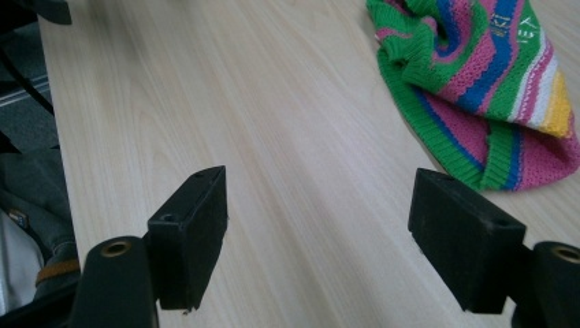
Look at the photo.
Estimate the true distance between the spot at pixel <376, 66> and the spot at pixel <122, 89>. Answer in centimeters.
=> The distance separating the spot at pixel <376, 66> and the spot at pixel <122, 89> is roughly 21.9 cm.
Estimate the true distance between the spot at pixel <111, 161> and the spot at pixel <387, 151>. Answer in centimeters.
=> The distance separating the spot at pixel <111, 161> and the spot at pixel <387, 151> is roughly 20.7 cm.
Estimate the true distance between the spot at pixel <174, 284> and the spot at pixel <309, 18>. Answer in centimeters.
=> The distance separating the spot at pixel <174, 284> and the spot at pixel <309, 18> is roughly 27.2 cm.
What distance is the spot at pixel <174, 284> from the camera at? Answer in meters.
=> The spot at pixel <174, 284> is at a depth of 0.070 m.
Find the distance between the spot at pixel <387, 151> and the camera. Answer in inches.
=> The depth of the spot at pixel <387, 151> is 8.4 in.
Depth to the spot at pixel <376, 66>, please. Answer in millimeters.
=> The estimated depth of the spot at pixel <376, 66> from the camera is 248 mm.
